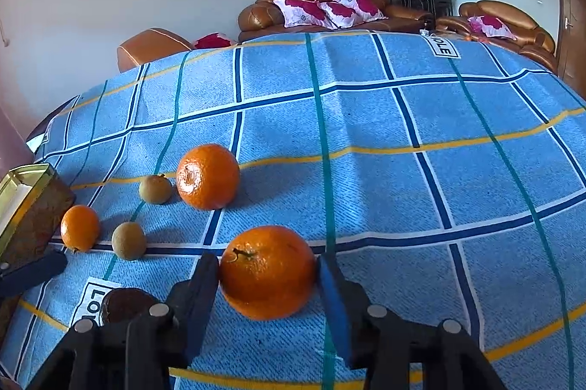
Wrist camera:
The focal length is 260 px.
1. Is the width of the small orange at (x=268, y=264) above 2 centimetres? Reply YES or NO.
YES
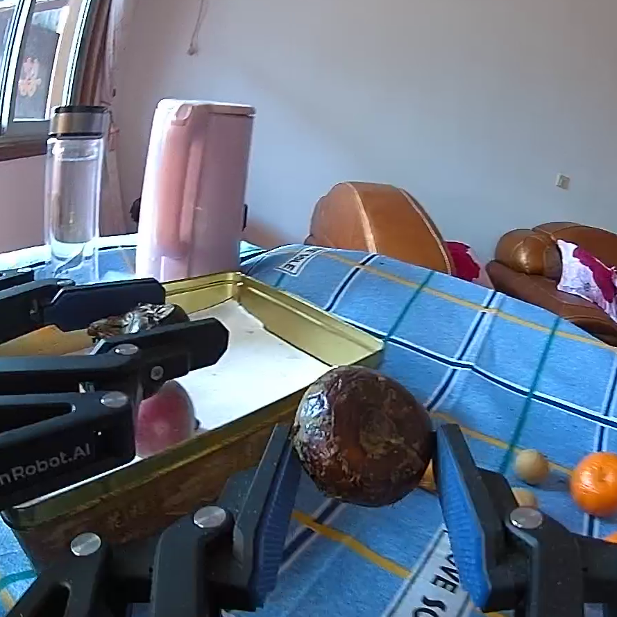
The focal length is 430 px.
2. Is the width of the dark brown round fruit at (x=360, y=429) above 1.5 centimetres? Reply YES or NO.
YES
